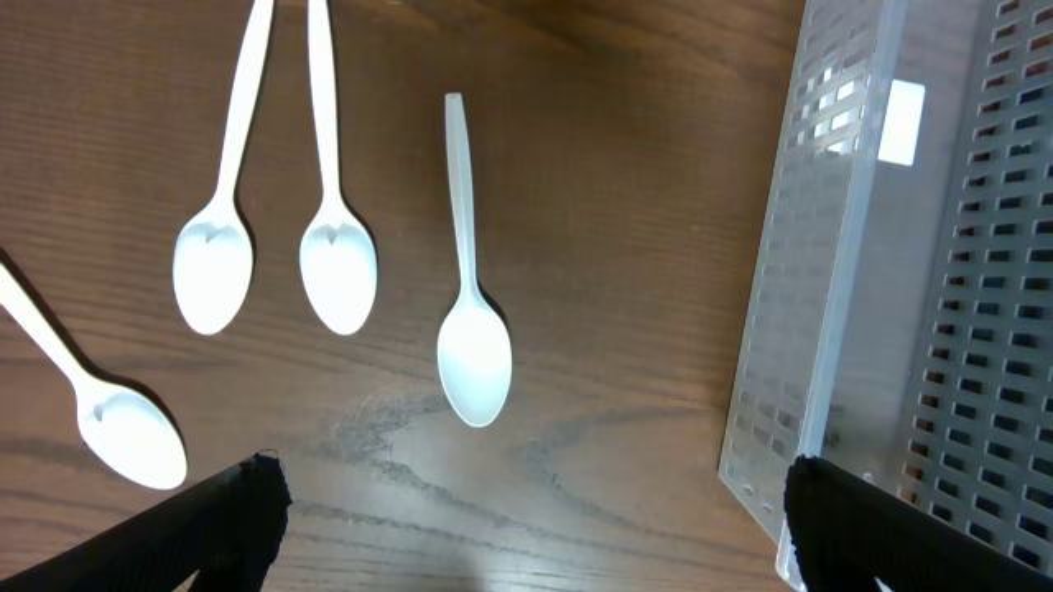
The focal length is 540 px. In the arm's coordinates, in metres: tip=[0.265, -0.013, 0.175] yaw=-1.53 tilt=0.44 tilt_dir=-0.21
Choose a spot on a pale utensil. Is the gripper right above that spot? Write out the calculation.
Pale utensil: pixel (473, 334)
Going straight down, the gripper lands at: (488, 349)
Error right in the picture ≈ -0.009 m
Error up in the picture ≈ 0.007 m
Picture right, in the arm's axes = (cos(yaw), sin(yaw)) = (cos(-1.53), sin(-1.53)) = (0.041, -0.999)
Picture up, in the arm's axes = (-sin(yaw), cos(yaw)) = (0.999, 0.041)
Move = error right × picture right + error up × picture up = -0.009 × (0.041, -0.999) + 0.007 × (0.999, 0.041) = (0.007, 0.009) m
New position = tip + move = (0.265, -0.013) + (0.007, 0.009) = (0.272, -0.004) m
Length of the move = √(0.007² + 0.009²) = 0.011 m
Lined up (within 0.02 m)? 0.011 < 0.02, so yes
